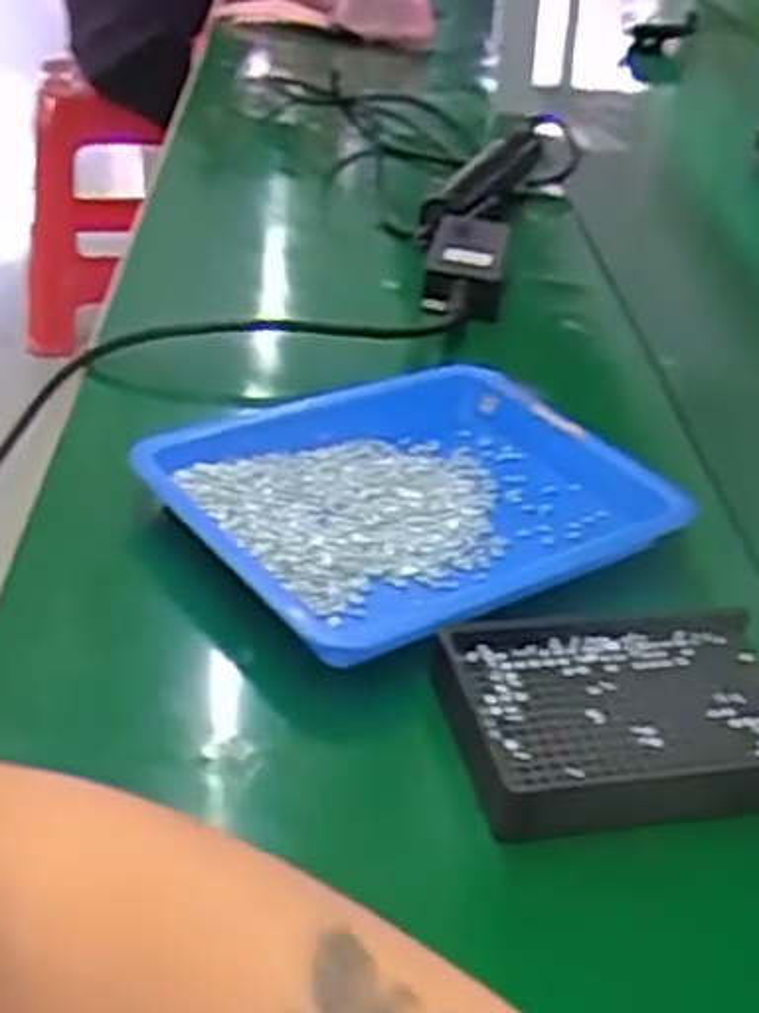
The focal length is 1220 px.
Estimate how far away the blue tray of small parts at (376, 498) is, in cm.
57.9
